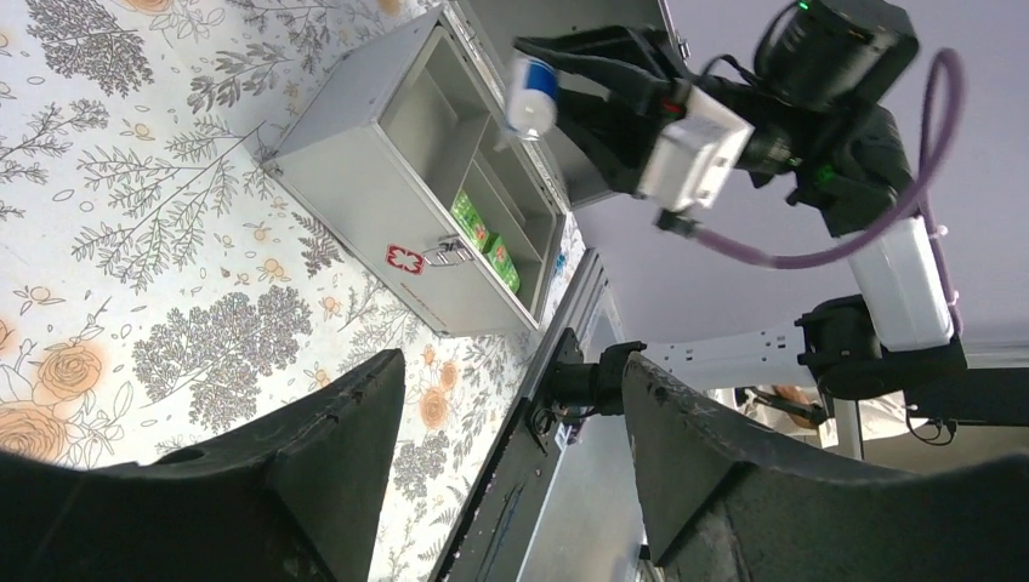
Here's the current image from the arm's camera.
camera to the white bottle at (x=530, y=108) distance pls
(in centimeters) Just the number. 32.0
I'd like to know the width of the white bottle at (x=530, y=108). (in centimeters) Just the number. 3.2
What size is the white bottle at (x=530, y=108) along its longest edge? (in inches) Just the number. 2.1
